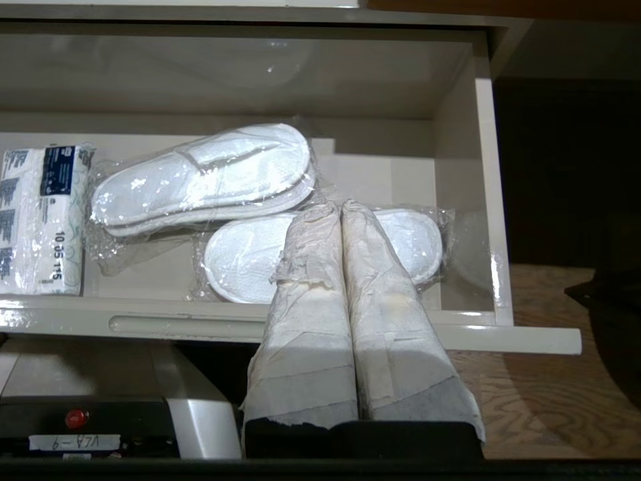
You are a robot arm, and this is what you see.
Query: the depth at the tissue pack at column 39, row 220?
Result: 47.1 cm
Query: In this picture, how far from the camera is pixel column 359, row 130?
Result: 54.9 cm
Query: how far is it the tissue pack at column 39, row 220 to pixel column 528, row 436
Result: 88.0 cm
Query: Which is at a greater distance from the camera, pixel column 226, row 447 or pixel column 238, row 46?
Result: pixel column 226, row 447
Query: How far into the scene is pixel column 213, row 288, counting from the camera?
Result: 47.0 cm
